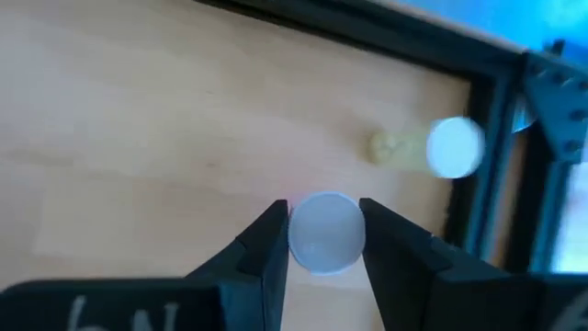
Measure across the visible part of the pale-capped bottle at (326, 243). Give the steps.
Real size: about 2.6 cm
Opposite edges: (326, 191), (326, 275)
Size in the image = 275 - 191 = 84 px
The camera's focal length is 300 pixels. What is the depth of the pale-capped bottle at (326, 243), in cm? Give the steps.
Depth = focal length * real size / size in the image = 300 * 2.6 / 84 = 9.3 cm
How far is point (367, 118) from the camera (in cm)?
18.8
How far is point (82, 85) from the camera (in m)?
0.152
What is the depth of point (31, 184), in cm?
14.8
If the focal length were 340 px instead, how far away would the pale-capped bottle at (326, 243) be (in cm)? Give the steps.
Depth = focal length * real size / size in the image = 340 * 2.6 / 84 = 10.5 cm
